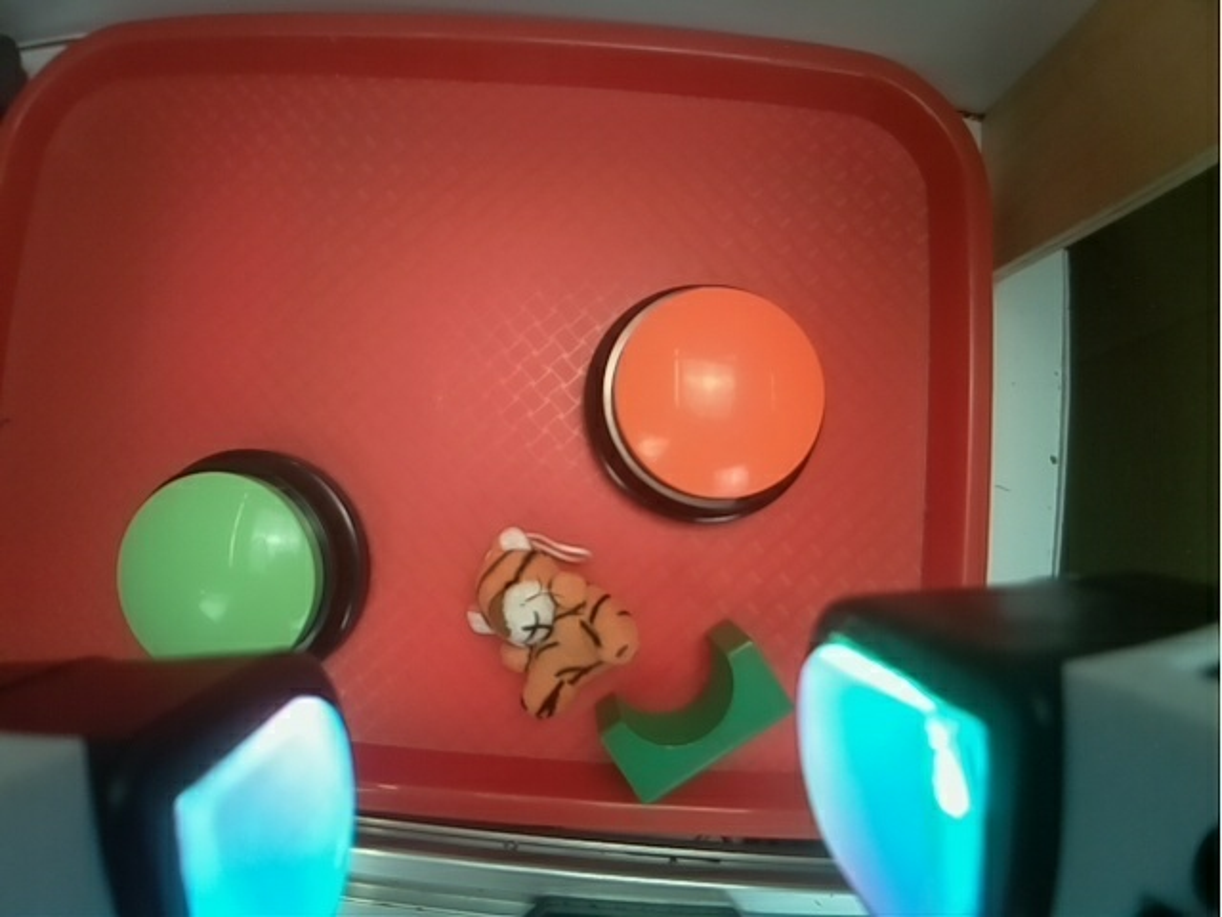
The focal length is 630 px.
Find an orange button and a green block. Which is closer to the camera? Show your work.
Orange button: at (720, 396), depth ~ 20.2 cm
Green block: at (692, 713), depth ~ 22.6 cm
Depths: 20.2 < 22.6
Answer: orange button
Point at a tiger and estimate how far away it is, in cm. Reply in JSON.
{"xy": [550, 619], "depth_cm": 21.0}
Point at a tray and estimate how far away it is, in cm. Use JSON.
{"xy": [480, 213], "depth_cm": 24.8}
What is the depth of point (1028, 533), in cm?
24.6
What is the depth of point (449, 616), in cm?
23.6
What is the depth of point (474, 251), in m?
0.247
